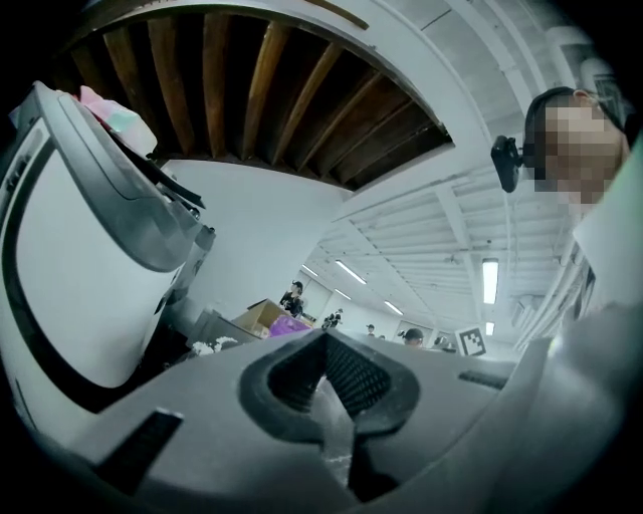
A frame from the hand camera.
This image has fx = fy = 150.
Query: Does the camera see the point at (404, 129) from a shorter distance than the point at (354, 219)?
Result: yes
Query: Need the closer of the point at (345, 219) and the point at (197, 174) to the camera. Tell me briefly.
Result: The point at (197, 174) is closest.
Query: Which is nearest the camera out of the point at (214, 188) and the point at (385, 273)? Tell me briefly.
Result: The point at (214, 188) is nearer.
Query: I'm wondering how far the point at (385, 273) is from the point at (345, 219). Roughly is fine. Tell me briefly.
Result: Around 2.0 m, point to point.
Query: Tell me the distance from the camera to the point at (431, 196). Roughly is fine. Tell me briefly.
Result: The camera is 1.4 m from the point at (431, 196).
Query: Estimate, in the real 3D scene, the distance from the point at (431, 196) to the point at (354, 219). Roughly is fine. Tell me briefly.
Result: The distance is about 1.3 m.
